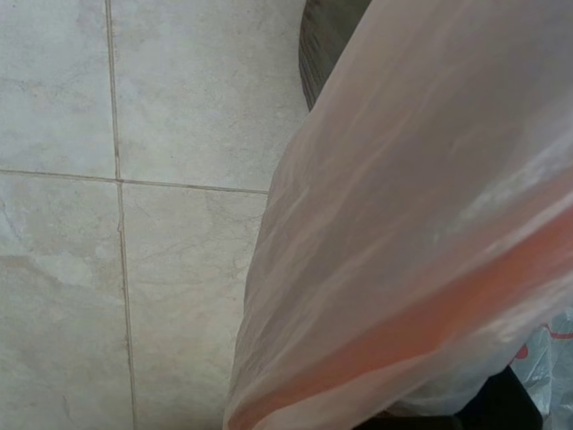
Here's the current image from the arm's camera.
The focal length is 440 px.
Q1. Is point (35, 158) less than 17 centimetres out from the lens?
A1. Nope.

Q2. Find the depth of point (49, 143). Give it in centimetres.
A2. 31.6 centimetres.

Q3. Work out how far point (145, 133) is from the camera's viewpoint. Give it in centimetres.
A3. 31.9 centimetres.

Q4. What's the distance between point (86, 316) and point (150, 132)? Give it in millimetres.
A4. 189 millimetres.

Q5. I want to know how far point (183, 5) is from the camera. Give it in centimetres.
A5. 27.8 centimetres.

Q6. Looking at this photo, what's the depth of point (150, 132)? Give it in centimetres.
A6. 31.9 centimetres.

